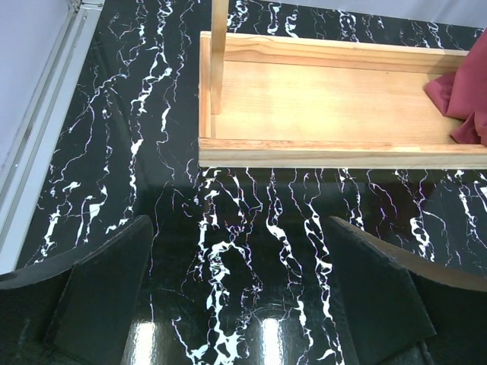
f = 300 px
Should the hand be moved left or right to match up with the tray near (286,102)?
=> Looks like right.
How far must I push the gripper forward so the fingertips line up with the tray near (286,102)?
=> The tray near (286,102): 0.359 meters.
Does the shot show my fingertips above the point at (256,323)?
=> Yes.
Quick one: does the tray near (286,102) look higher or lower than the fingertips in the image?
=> The tray near (286,102) is higher in the image.
